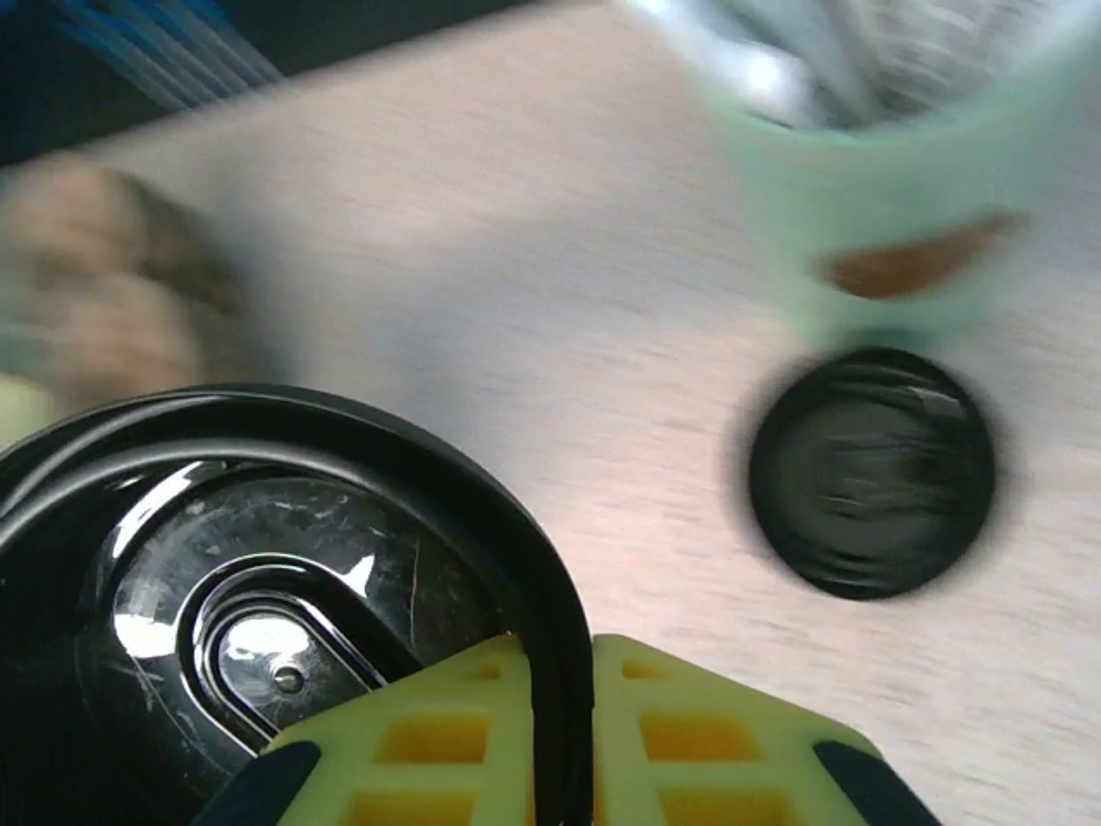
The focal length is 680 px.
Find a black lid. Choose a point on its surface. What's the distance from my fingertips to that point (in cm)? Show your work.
Where the fingertips would meet: at (563, 670), depth ~ 9.3 cm
Black lid: at (873, 468), depth ~ 24.8 cm
Ahead = object depth - fingertip depth = 24.8 - 9.3 = 15.5 cm
Right of the fingertips ~ 11.7 cm
Down from the fingertips ~ -1.6 cm
Straight-line distance = sqrt(ahead**2 + right**2 + down**2) = sqrt(15.5**2 + 11.7**2 + (-1.6)**2) = 19.5 cm
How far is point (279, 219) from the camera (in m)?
0.499
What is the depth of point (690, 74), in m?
0.379
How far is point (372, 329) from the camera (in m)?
0.428
